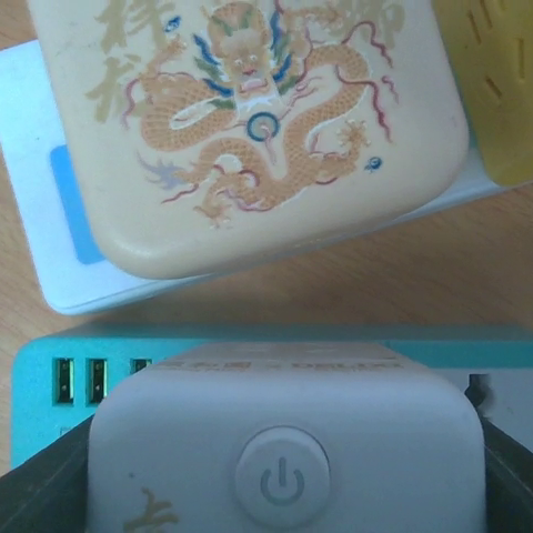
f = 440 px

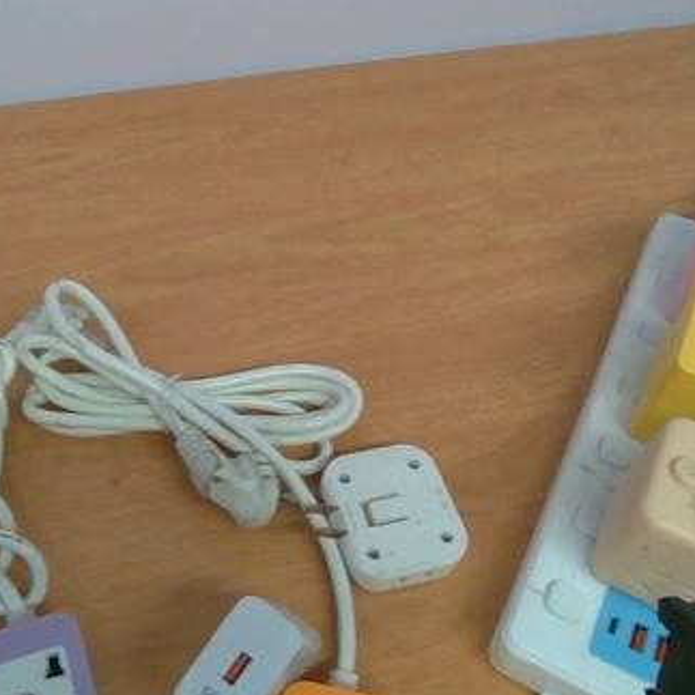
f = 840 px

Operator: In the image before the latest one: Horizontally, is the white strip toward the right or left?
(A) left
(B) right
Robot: (A)
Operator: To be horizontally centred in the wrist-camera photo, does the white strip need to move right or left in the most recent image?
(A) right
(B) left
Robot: (B)
